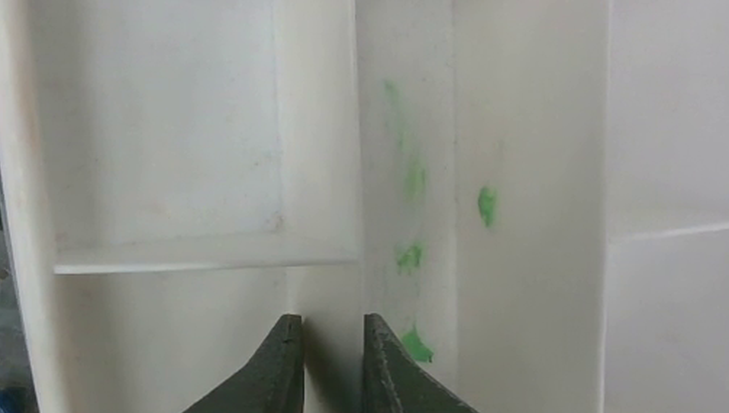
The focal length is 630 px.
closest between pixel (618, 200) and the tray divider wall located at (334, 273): The tray divider wall located at (334, 273).
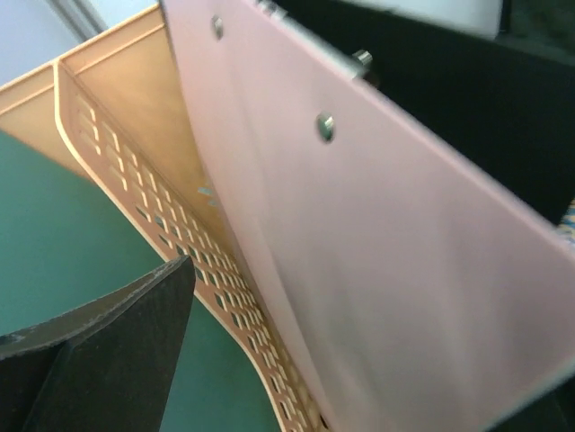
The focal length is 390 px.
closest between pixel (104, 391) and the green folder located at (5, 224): Pixel (104, 391).
